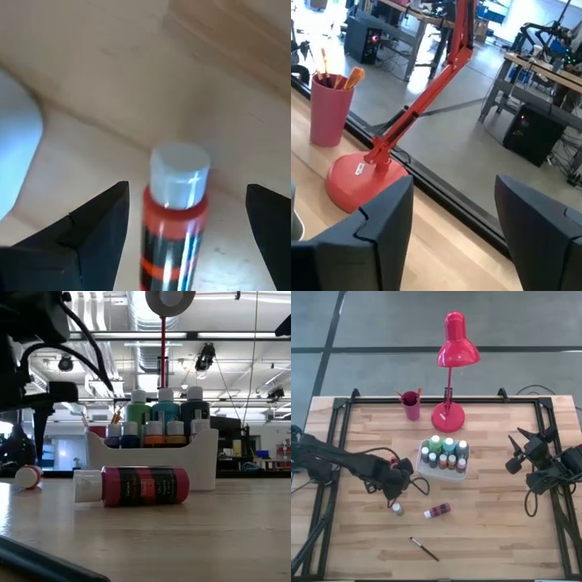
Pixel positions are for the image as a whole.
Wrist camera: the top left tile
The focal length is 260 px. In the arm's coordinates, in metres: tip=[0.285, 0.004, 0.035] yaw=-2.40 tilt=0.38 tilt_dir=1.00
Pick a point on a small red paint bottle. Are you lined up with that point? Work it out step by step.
Small red paint bottle: at (174, 218)
Going straight down, the gripper lands at: (191, 187)
Offset right in the image: about -0.006 m
Offset up in the image: about -0.016 m
Image right, in the arm's axes = (cos(yaw), sin(yaw)) = (cos(-2.40), sin(-2.40)) = (-0.737, -0.675)
Image up, in the arm's axes = (-sin(yaw), cos(yaw)) = (0.675, -0.737)
Move = offset right * image right + offset up * image up = -0.006 * (-0.737, -0.675) + (-0.016) * (0.675, -0.737) = (-0.006, 0.016) m
Goal = tip + move = (0.285, 0.004) + (-0.006, 0.016) = (0.279, 0.020) m
Length of the move = sqrt((-0.006)^2 + 0.016^2) = 0.017 m
Lined up (within 0.02 m)? 0.017 < 0.02, so yes
